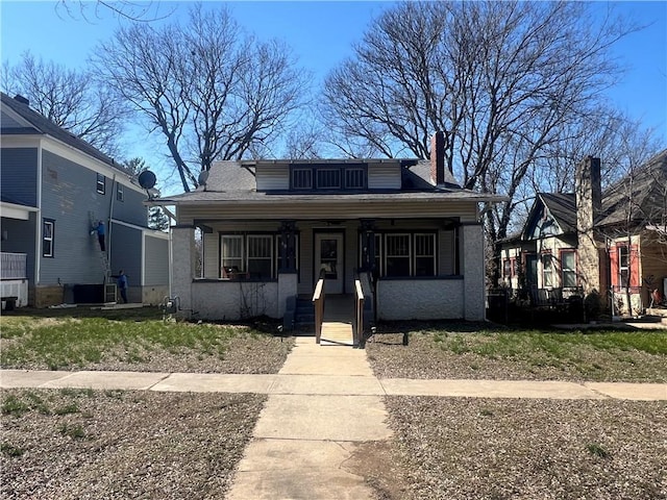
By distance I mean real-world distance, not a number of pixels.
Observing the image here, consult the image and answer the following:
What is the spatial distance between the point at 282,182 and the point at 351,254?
338cm

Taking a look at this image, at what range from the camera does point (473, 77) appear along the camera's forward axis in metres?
25.2

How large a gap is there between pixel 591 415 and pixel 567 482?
84.3 inches

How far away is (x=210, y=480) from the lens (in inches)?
155

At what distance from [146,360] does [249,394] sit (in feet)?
9.77

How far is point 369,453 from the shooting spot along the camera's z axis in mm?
4594

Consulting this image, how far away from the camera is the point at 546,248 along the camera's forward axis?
2312cm

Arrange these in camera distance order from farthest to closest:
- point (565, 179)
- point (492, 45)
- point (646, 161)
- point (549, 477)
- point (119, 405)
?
point (565, 179) > point (492, 45) > point (646, 161) > point (119, 405) > point (549, 477)

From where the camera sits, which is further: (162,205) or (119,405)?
(162,205)

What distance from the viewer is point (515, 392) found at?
690 centimetres

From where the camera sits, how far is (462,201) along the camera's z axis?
14.3 m

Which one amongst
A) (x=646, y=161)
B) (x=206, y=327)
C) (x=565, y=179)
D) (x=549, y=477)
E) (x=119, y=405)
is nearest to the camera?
(x=549, y=477)

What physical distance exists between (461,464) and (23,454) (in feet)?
12.3

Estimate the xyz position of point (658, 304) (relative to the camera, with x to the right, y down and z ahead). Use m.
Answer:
(10.40, 1.75, 16.30)

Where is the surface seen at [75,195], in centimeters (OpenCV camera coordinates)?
(-1085, -230, 2139)

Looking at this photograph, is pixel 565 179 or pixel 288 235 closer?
pixel 288 235

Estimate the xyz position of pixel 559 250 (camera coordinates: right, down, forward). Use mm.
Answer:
(9605, 22, 21656)

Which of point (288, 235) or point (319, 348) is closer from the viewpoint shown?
point (319, 348)

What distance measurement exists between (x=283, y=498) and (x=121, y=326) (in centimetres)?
1024

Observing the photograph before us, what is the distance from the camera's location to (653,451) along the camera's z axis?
4.61m

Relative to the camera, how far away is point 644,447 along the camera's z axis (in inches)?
186

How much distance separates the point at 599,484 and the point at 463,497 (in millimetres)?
1129

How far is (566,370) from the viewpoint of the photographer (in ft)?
27.2
